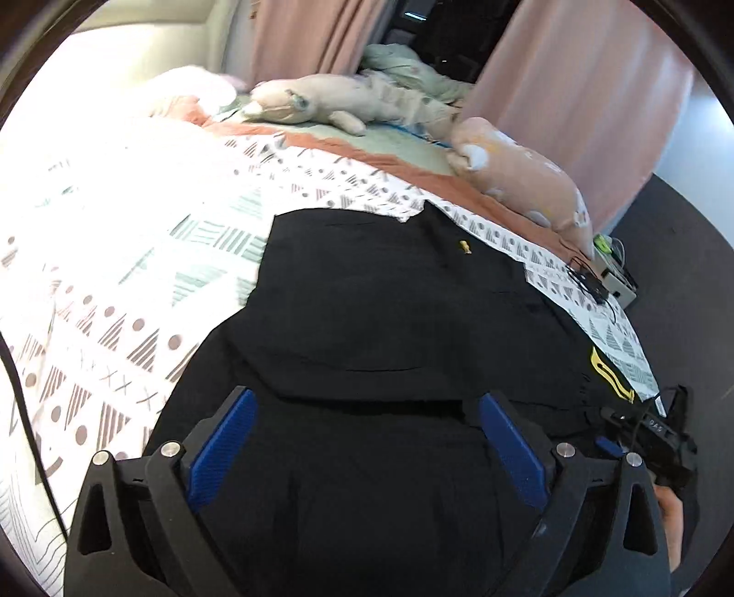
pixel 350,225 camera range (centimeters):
36.5
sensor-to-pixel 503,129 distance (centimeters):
94.2
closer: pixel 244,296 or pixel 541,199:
pixel 244,296
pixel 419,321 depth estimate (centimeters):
28.6
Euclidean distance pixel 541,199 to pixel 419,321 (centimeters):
73.3
